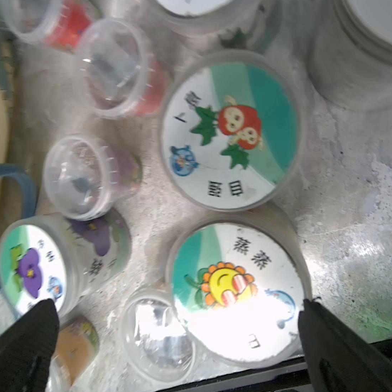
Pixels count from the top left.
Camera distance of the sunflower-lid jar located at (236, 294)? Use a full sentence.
The estimated depth of the sunflower-lid jar located at (236, 294) from the camera is 13.3cm.
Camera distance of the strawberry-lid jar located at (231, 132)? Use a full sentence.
The estimated depth of the strawberry-lid jar located at (231, 132) from the camera is 13.2cm.
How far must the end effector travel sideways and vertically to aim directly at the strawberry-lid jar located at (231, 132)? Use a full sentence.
Before approaching the strawberry-lid jar located at (231, 132), the arm must first move 2.7cm right and 5.1cm up.
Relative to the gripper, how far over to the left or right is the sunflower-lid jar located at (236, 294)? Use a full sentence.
Taken left-right from the claw, the sunflower-lid jar located at (236, 294) is located 3.0cm right.
